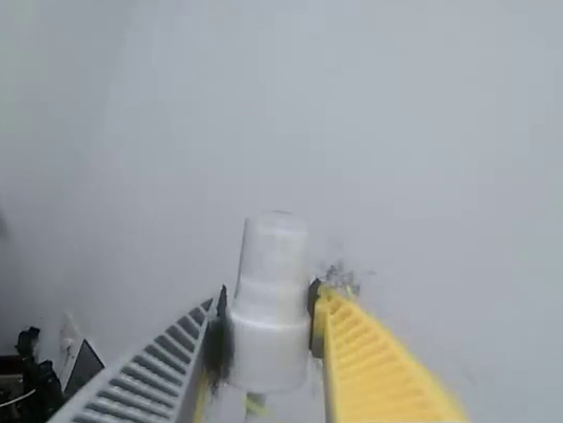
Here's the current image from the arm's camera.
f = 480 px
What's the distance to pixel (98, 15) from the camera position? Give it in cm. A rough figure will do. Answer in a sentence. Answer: From the viewpoint of this photo, pixel (98, 15) is 158cm away.
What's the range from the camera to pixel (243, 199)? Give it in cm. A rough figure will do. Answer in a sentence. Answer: The range from the camera to pixel (243, 199) is 103cm.
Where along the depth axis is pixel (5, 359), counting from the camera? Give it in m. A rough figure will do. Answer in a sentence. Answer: The estimated depth of pixel (5, 359) from the camera is 1.84m.
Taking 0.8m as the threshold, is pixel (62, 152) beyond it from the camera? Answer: yes
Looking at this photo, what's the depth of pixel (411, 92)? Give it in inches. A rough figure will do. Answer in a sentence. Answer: Looking through the camera, pixel (411, 92) is about 30in away.
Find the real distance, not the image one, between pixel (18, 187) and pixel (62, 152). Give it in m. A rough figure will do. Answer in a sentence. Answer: distance from pixel (18, 187) to pixel (62, 152) is roughly 0.21m
